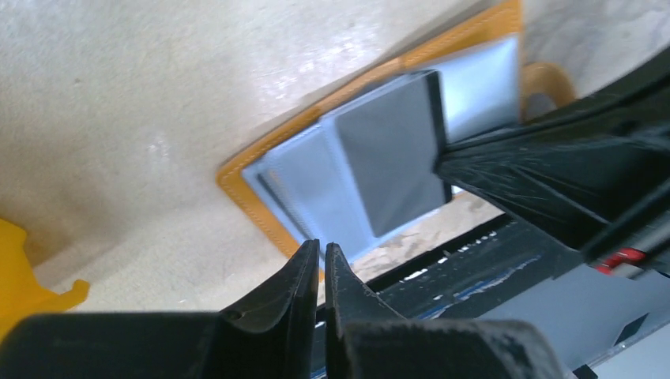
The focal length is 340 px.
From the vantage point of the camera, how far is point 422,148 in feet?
0.582

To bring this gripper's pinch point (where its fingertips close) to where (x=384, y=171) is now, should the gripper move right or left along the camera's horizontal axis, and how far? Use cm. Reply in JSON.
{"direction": "right", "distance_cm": 3.1}

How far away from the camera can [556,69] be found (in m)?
0.198

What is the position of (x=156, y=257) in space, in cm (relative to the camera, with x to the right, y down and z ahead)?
(-9.3, 3.2, 17.0)

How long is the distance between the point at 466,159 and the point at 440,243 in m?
0.102

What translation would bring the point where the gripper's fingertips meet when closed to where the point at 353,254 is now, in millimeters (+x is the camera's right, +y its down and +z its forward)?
(16, 14, 60)

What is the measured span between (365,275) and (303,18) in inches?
6.79

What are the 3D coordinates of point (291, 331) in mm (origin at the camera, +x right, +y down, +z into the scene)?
(-10, 28, 67)

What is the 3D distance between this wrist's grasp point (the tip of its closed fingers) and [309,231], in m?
0.040

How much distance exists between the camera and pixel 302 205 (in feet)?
0.578

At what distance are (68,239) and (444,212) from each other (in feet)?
0.694

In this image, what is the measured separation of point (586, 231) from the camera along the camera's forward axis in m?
0.160

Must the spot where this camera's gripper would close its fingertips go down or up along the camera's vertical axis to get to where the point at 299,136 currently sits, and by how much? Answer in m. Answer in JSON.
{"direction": "up", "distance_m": 0.050}

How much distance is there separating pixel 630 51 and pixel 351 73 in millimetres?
194

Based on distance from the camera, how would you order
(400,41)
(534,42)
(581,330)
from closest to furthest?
1. (400,41)
2. (534,42)
3. (581,330)

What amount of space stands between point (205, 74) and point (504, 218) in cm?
23.8

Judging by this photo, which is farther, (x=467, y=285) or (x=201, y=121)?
(x=467, y=285)

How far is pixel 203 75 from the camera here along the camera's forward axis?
0.433ft

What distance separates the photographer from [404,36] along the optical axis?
0.154m

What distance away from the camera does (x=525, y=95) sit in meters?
0.198

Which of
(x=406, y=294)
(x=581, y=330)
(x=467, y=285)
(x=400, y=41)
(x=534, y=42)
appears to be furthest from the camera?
(x=581, y=330)

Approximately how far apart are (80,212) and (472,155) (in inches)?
7.14

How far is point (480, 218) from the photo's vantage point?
258 mm

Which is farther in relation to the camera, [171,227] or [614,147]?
[171,227]

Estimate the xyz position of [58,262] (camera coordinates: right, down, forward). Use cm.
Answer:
(-12.8, 3.2, 15.2)

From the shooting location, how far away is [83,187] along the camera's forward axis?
13.8 cm
